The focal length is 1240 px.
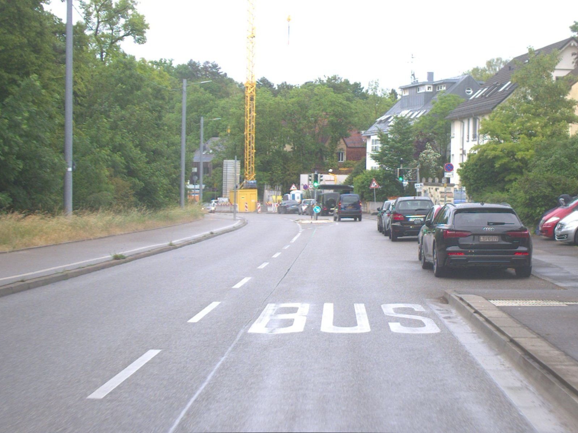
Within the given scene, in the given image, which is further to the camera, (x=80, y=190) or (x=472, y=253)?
(x=80, y=190)

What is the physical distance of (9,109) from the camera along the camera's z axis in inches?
1627

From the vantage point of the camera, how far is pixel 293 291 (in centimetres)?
2091

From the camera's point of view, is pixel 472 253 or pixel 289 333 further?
pixel 472 253

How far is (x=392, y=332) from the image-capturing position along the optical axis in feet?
47.6

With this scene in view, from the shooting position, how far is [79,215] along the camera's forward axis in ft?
141

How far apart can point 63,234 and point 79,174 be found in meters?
6.14

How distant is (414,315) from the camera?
55.2ft

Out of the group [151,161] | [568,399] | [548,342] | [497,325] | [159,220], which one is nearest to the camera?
[568,399]

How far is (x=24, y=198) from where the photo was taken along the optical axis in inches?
1681

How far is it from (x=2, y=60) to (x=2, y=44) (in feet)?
2.97

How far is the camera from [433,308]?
17.9 m

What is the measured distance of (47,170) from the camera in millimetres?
41688

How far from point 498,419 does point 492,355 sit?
380 cm

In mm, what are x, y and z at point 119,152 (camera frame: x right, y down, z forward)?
(-7341, -2753, 53669)

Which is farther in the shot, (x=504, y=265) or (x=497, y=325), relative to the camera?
(x=504, y=265)

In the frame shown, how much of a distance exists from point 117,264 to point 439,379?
1837cm

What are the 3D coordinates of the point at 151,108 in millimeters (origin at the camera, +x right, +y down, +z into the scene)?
(-8789, -6877, 79023)

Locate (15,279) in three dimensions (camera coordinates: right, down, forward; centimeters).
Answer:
(-474, 108, 2144)

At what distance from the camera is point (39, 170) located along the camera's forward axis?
42293 millimetres

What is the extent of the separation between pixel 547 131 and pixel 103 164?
20675 millimetres

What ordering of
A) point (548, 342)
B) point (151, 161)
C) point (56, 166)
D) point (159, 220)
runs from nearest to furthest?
point (548, 342) < point (56, 166) < point (159, 220) < point (151, 161)

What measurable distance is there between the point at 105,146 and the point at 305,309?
1724 inches
